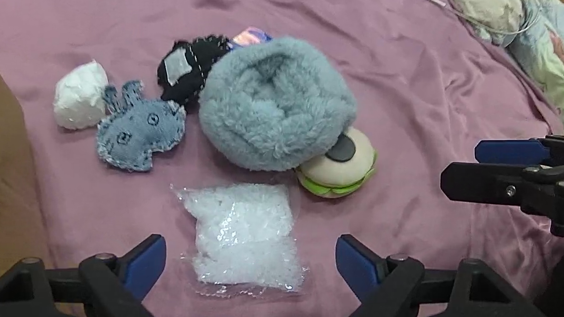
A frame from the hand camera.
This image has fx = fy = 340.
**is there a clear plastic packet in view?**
Yes, there is.

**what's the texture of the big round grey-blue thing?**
Soft and fluffy.

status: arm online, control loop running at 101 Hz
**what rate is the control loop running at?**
The control loop is running at 101 Hz.

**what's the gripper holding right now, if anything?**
The gripper isn't holding anything.

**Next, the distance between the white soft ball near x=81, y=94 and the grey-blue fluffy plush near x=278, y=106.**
Roughly 13.7 cm.

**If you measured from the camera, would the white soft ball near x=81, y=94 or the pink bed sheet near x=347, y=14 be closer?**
The white soft ball.

